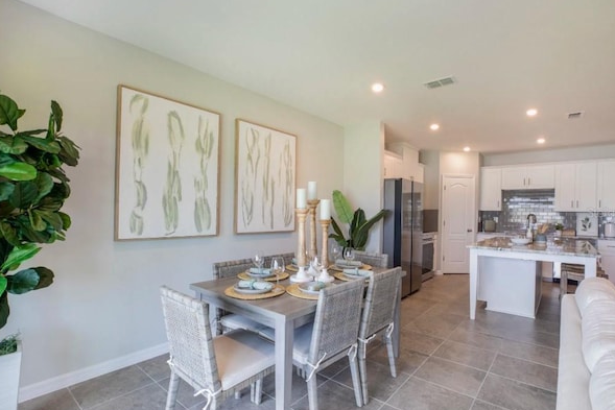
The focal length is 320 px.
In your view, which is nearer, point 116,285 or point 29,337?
point 29,337

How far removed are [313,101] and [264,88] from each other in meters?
0.66

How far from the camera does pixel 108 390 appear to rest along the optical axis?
2.23 m

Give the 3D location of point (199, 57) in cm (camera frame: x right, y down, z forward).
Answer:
(-95, -130, 282)

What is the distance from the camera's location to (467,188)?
21.3 feet

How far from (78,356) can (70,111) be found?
1803 mm

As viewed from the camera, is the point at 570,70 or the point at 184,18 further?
the point at 570,70

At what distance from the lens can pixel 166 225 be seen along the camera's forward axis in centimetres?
277

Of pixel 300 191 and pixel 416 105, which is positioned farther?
pixel 416 105

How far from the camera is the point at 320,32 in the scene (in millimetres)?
2392

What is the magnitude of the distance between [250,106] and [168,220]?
5.08 ft

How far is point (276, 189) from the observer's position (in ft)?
12.3

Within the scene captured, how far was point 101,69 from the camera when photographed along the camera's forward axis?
2461mm

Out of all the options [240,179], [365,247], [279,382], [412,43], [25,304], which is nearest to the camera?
[279,382]

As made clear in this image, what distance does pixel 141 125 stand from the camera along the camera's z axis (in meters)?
2.63

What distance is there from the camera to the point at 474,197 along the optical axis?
645 centimetres

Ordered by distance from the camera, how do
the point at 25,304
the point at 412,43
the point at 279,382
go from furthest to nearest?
1. the point at 412,43
2. the point at 25,304
3. the point at 279,382

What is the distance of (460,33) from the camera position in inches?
92.5

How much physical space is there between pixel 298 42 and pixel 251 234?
6.49ft

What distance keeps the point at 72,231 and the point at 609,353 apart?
3.06 m

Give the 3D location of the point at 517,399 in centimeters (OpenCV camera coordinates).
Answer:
(147, 136, 217)

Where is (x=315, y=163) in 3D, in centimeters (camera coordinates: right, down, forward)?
(12, -57, 437)

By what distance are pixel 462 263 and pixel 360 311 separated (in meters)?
5.24
